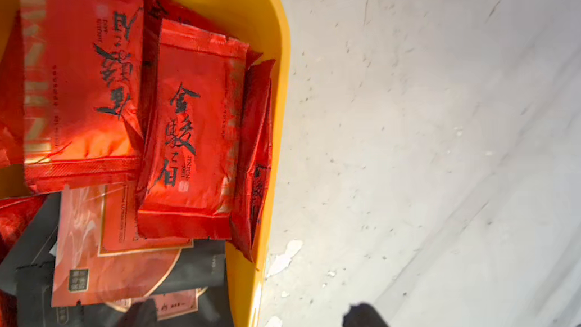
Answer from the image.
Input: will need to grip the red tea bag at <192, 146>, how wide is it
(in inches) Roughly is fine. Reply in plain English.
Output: Measured across, the red tea bag at <192, 146> comes to 2 in.
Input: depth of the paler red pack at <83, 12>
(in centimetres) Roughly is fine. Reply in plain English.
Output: The paler red pack at <83, 12> appears at a camera distance of 18 cm.
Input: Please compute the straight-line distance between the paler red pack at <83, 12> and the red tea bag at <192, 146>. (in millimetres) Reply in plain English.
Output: distance from the paler red pack at <83, 12> to the red tea bag at <192, 146> is roughly 80 mm
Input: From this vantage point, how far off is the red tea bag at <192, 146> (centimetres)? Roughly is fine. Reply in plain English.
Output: From the lens, the red tea bag at <192, 146> is about 20 cm away.
